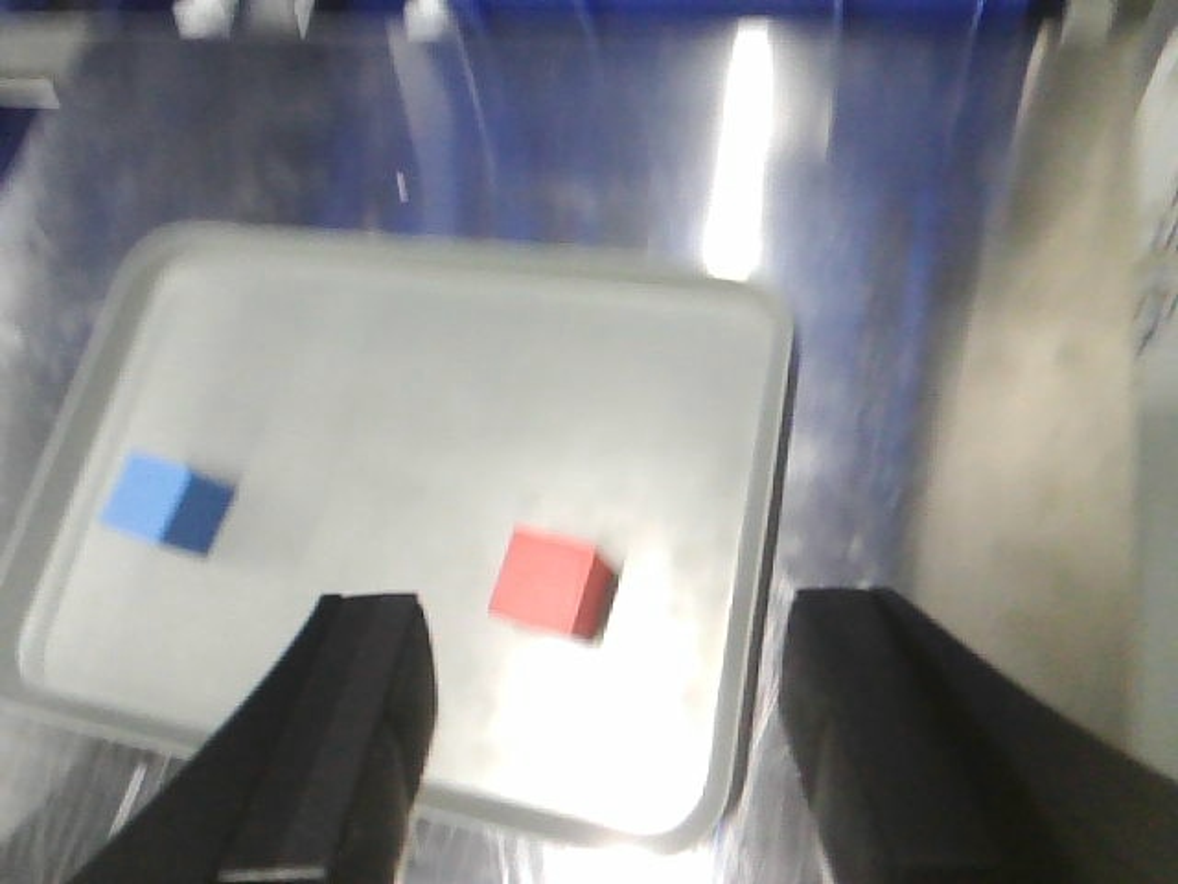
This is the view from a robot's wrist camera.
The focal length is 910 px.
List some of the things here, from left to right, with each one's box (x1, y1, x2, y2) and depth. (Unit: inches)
gray tray: [0, 225, 791, 847], 16.8 in
blue cube: [101, 453, 234, 554], 15.5 in
red cube: [490, 527, 615, 639], 13.5 in

